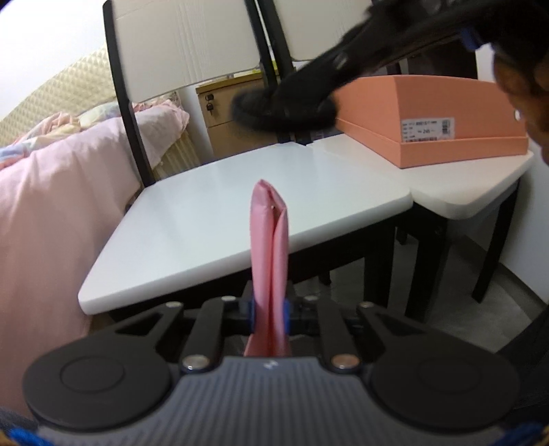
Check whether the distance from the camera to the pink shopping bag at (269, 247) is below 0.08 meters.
Nope.
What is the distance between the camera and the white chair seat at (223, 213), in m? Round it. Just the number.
0.30
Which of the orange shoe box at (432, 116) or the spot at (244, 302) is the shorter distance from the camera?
spot at (244, 302)
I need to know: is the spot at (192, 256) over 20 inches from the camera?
Nope.
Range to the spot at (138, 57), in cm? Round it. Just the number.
40
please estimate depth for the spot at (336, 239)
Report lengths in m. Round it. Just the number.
0.24
